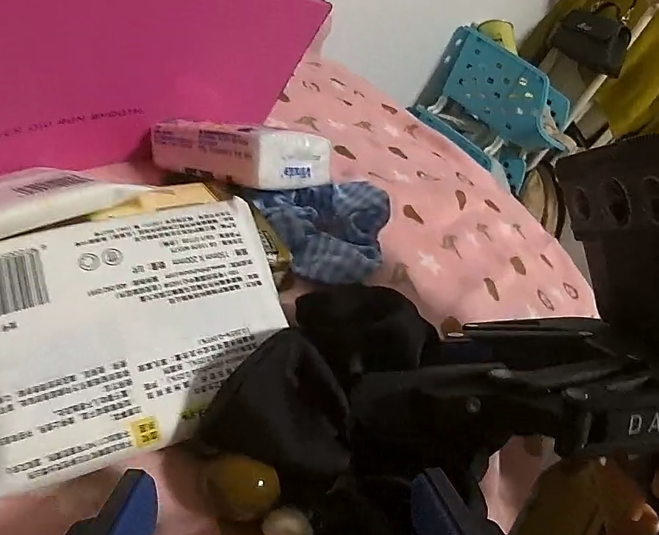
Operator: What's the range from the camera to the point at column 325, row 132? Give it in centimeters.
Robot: About 35.7 cm.
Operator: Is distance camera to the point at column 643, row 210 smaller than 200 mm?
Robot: Yes.
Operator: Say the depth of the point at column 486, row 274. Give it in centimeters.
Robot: About 31.1 cm.
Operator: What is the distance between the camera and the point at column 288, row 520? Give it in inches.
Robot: It's 4.2 in away.
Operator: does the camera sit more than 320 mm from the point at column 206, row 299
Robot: No.
